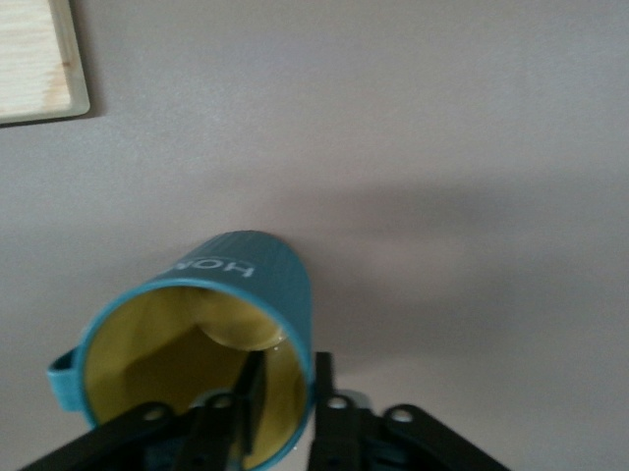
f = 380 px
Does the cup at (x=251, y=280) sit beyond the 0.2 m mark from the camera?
No.
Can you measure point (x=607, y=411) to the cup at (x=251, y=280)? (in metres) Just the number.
0.258
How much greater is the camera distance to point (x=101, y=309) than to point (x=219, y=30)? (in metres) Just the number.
0.030
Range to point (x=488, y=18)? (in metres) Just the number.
0.198
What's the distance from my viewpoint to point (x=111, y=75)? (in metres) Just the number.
0.200
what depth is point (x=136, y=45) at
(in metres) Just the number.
0.198
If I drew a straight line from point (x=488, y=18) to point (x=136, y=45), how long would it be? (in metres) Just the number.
0.186
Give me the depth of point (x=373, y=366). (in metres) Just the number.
0.237
